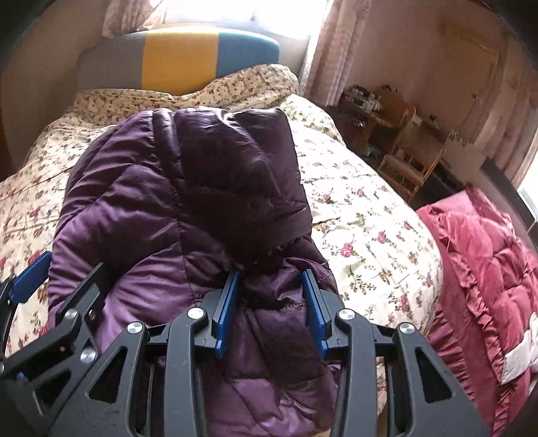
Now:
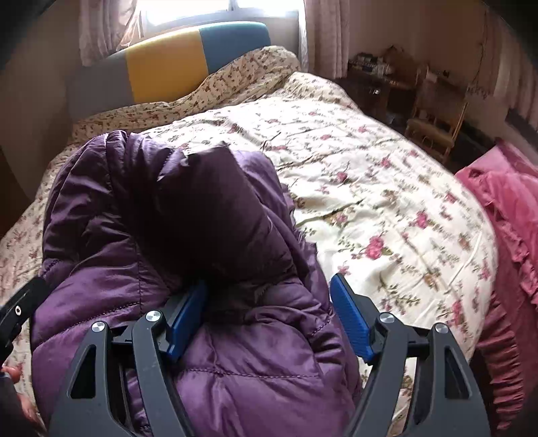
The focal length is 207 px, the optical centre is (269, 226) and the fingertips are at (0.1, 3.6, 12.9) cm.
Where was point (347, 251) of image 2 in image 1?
[328, 249]
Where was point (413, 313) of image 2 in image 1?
[372, 295]
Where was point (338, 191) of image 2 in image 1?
[323, 208]
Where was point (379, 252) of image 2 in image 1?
[350, 253]
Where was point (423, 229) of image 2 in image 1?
[382, 243]
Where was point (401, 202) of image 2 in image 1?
[368, 223]
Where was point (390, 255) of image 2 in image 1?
[357, 256]
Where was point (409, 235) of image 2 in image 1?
[371, 246]
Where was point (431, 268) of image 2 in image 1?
[385, 270]
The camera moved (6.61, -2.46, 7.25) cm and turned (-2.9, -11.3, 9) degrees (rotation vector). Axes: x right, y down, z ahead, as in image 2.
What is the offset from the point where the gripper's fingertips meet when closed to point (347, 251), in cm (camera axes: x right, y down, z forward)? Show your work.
Same point in image 1: (328, 249)
Lens distortion: small
Corrected for the turn = (328, 249) rotated by (2.9, 11.3, -9) degrees = (377, 226)
Shift in x = 377 − 347 = 30 px
Pixels from centre = 377 − 269 = 108 px
Depth = (focal length × move right − pixels from centre × move ahead) ÷ shift = (207 × 6.61 − 108 × 7.25) ÷ 30 = (1368.27 − 783) ÷ 30 = 585.27 ÷ 30 = 19.5 cm
Right of the camera ≈ 7.8 cm
Down from the camera ≈ 2.5 cm
Offset = (right, down, depth) − fingertips = (7.8, 2.5, 19.5) − (0.1, 3.6, 12.9) = (7.7, -1.1, 6.6) cm
Between the fingers? no
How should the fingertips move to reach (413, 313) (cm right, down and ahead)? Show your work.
Same point in image 1: (372, 295)
Lens distortion: too large to triangulate
Depth ≈ 14.8 cm
Right of the camera ≈ 13.7 cm
Down from the camera ≈ 8.3 cm
Offset = (right, down, depth) − fingertips = (13.7, 8.3, 14.8) − (0.1, 3.6, 12.9) = (13.6, 4.7, 1.9) cm
Between the fingers? no
